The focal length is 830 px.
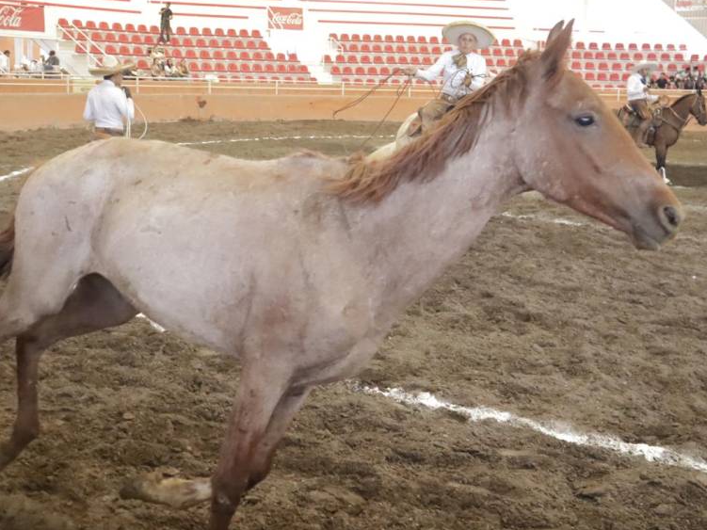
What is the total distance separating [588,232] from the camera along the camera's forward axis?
8705 mm

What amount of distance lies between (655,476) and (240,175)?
2229 millimetres

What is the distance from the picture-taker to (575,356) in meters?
5.09

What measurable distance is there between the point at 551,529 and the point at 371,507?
68 centimetres

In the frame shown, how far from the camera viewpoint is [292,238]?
2.57 m

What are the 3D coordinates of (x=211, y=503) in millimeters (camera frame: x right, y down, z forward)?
(-447, 744, 2624)

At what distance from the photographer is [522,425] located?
13.5ft

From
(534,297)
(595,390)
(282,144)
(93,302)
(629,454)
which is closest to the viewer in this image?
(93,302)

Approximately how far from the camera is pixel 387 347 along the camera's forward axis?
5.09m

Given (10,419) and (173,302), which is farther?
(10,419)

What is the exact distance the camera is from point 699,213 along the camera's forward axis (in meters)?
10.2

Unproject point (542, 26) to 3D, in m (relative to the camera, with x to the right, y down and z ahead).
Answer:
(7.80, -9.85, 34.30)

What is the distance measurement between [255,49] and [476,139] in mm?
27545

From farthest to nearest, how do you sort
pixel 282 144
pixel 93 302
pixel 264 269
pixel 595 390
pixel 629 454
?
pixel 282 144 > pixel 595 390 > pixel 629 454 > pixel 93 302 > pixel 264 269

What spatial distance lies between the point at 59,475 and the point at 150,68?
68.8ft

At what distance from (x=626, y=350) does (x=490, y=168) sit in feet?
10.00

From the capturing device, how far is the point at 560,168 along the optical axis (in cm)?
253

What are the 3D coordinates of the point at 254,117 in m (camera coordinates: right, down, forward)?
(-2.62, -3.91, 21.76)

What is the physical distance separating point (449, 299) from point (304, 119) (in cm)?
1720

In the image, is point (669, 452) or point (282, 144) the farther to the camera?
point (282, 144)

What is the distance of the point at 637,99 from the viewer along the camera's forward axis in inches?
565

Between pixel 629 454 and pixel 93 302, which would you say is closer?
pixel 93 302

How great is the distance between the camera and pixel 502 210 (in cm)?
958
